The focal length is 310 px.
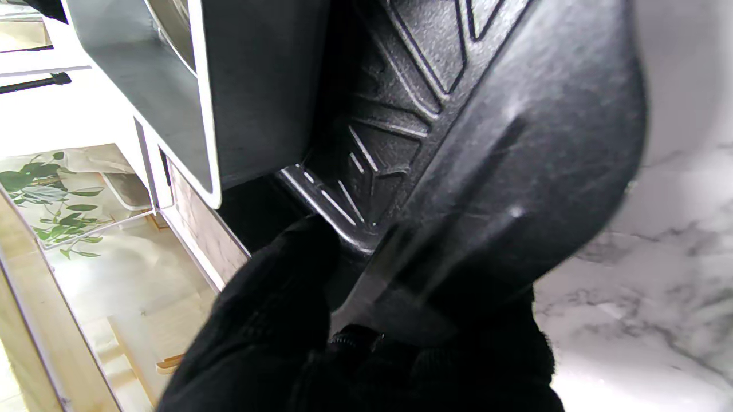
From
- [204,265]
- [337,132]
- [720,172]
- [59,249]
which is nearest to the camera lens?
[720,172]

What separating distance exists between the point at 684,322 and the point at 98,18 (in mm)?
364

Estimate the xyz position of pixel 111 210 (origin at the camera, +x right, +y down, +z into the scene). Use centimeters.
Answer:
(-64.1, -2.3, 80.2)

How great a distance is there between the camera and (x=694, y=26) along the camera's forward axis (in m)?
0.08

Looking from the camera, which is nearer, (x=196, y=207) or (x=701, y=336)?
(x=701, y=336)

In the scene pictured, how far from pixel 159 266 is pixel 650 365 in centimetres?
88.4

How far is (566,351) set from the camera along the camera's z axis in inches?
5.45

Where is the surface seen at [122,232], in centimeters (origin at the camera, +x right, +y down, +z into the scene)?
(-59.1, 3.2, 77.4)

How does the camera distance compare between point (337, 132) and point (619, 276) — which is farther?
point (337, 132)

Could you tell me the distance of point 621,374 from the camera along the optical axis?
0.12 m

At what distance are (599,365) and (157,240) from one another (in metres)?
0.91

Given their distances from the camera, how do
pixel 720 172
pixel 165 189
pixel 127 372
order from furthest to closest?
pixel 127 372
pixel 165 189
pixel 720 172

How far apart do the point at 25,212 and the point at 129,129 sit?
1.415ft

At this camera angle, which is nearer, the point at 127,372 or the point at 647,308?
the point at 647,308

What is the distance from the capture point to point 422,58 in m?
0.12

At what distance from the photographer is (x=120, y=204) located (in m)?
0.82

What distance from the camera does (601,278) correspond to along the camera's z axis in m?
0.12

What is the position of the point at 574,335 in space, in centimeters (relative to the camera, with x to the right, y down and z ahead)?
(9.2, 5.0, 13.3)

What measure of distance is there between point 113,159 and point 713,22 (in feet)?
3.94

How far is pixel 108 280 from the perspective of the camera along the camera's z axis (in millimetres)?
695

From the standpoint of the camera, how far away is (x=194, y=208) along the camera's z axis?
459 millimetres

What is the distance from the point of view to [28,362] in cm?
17.5
